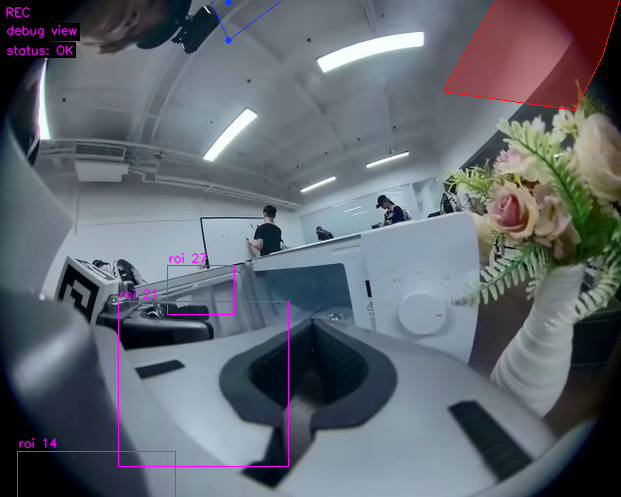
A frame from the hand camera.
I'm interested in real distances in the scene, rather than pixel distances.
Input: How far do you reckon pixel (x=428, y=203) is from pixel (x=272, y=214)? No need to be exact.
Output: Pixel (x=272, y=214) lies at a distance from pixel (x=428, y=203) of about 4.7 m.
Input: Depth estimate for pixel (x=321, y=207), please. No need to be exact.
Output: Pixel (x=321, y=207) has a depth from the camera of 5.5 m.
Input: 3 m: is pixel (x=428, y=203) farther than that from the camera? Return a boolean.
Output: True
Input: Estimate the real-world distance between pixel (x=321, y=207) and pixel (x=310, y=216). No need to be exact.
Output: The vector from pixel (x=321, y=207) to pixel (x=310, y=216) has a length of 0.6 m.
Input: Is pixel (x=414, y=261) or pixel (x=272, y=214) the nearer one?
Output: In the depth comparison of pixel (x=414, y=261) and pixel (x=272, y=214), the closer one is pixel (x=414, y=261).
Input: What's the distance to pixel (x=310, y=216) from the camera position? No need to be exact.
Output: The picture puts pixel (x=310, y=216) at a depth of 5.7 m.
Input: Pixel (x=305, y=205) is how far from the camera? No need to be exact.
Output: The estimated depth of pixel (x=305, y=205) from the camera is 5.8 m.
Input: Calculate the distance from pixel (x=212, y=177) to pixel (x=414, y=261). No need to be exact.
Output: The 3D distance between pixel (x=212, y=177) and pixel (x=414, y=261) comes to 4.3 m.
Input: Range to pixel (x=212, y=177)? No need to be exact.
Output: From where the picture was taken, pixel (x=212, y=177) is about 3.0 m away.
